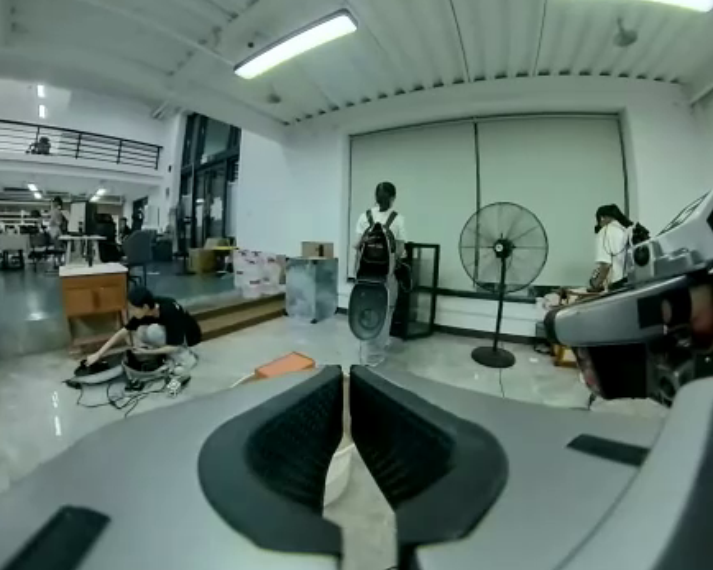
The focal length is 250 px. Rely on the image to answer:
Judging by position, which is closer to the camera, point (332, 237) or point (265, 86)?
point (265, 86)

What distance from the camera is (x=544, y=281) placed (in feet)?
8.013

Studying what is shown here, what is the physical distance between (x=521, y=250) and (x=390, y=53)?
219.4 cm

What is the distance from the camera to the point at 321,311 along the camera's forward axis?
3.191 metres

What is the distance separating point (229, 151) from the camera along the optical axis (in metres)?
4.609

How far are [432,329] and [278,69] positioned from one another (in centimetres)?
334.6

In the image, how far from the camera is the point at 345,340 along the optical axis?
2.657m

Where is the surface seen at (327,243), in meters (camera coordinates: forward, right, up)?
(3.420, -0.401, 0.570)

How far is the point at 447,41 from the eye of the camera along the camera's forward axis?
1510mm

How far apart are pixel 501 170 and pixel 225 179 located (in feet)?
17.579

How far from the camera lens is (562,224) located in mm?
2238

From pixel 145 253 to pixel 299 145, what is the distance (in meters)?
2.726

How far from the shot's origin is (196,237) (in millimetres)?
5445

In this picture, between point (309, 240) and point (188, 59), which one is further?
point (309, 240)

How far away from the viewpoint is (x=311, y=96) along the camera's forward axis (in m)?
2.553

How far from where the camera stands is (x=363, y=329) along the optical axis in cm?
211.3

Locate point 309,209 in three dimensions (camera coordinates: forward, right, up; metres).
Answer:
(3.540, -0.699, 1.122)

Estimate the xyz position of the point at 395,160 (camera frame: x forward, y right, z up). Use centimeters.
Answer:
(298.5, 52.8, 162.9)

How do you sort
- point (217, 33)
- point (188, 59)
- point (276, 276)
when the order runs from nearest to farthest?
point (217, 33) < point (188, 59) < point (276, 276)

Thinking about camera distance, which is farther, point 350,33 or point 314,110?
point 314,110

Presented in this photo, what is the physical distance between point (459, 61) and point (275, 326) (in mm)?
3551

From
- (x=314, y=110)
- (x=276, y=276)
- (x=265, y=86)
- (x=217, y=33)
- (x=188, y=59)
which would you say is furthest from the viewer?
(x=276, y=276)

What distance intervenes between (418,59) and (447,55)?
0.299 meters
